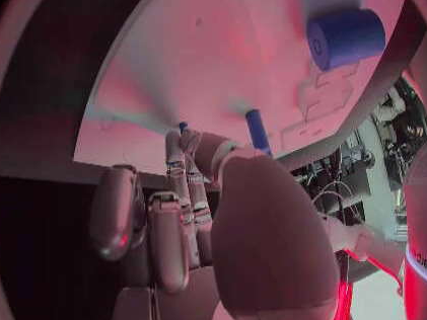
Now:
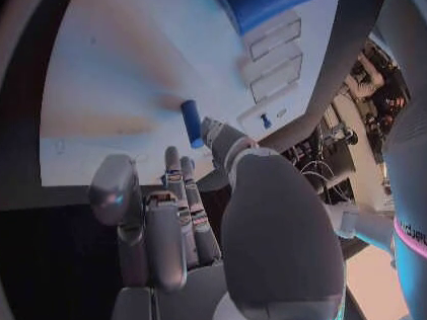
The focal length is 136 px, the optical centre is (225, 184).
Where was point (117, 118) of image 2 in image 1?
[182, 111]
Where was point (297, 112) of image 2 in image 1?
[329, 132]
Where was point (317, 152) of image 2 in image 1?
[337, 171]
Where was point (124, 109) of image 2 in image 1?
[193, 103]
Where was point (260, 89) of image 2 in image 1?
[312, 111]
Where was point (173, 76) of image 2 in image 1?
[249, 85]
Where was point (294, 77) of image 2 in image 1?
[340, 105]
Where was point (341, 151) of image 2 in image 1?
[358, 172]
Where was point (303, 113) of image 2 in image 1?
[333, 134]
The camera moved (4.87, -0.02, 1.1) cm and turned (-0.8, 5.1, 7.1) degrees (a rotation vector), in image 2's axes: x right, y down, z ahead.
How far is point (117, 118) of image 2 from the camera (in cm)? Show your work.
In image 1: (182, 111)
Lens distortion: too large to triangulate
Estimated depth ≈ 10.4 cm
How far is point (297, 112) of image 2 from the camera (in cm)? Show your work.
In image 1: (329, 132)
Lens distortion: too large to triangulate
Estimated depth ≈ 29.3 cm
